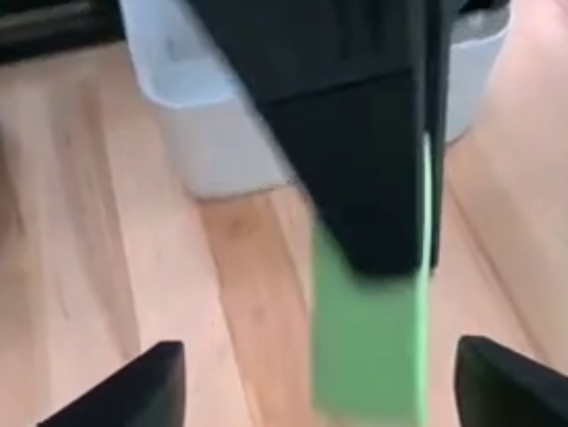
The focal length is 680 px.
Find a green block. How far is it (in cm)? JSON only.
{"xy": [372, 314], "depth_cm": 12.3}
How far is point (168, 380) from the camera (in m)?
0.090
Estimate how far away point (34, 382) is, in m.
0.329
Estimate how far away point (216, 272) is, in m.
0.361
